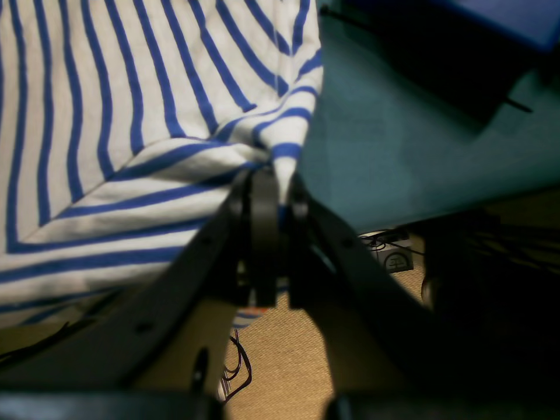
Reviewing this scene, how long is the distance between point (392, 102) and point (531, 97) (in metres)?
0.090

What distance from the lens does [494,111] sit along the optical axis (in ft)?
0.694

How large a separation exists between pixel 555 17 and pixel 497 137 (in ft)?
0.228

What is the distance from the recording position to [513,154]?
21.1 centimetres

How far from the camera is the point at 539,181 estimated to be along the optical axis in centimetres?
21.2

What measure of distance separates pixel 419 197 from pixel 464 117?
60 millimetres

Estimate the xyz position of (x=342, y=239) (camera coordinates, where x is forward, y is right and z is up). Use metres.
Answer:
(0.084, 0.016, -0.008)

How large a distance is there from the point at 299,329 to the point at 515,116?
0.830 meters

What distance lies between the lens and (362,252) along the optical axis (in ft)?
0.257

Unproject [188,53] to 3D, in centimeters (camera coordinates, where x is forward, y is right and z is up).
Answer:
(19.6, -5.6, 9.6)

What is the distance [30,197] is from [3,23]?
0.134 meters

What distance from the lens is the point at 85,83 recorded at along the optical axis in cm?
19.8

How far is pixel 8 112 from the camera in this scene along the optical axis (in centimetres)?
20.6

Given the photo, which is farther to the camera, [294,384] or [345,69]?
[294,384]

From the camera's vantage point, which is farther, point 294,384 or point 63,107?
point 294,384

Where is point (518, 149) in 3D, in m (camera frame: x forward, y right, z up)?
(0.211, 0.157, 0.040)

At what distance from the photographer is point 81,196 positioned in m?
0.189

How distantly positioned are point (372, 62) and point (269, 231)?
174 millimetres

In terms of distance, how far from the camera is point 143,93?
194mm

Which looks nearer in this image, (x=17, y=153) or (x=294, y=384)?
(x=17, y=153)

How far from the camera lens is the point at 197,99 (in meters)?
0.191
